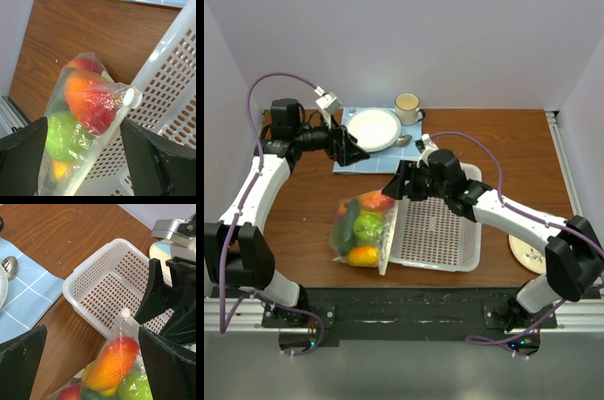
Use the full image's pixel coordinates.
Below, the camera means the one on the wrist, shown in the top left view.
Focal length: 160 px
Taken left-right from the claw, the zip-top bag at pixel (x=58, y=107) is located 40 mm left.
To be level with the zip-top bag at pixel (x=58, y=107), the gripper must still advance 68 mm.
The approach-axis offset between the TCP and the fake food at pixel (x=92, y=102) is 33 mm.
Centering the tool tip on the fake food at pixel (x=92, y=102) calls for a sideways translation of 9 mm right.
